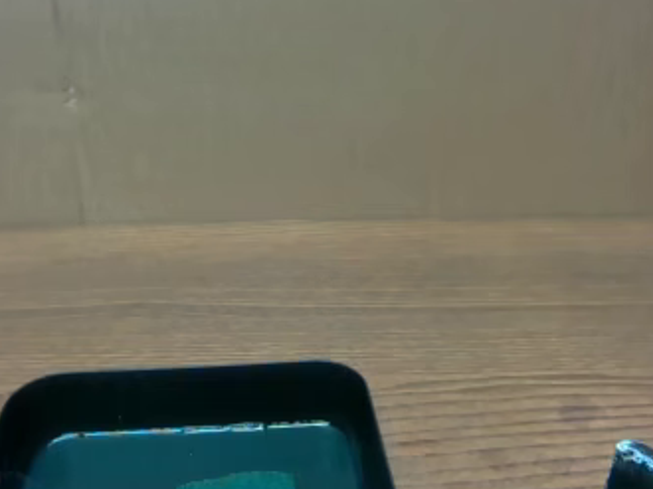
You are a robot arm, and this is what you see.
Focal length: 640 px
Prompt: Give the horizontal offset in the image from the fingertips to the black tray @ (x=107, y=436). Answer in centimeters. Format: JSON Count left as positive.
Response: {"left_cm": 10.5}

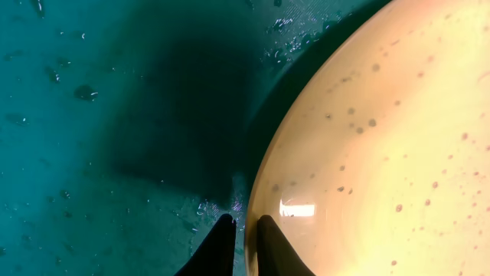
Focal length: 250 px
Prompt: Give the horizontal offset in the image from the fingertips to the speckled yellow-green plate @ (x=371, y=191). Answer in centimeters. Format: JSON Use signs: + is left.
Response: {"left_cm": -5.5}

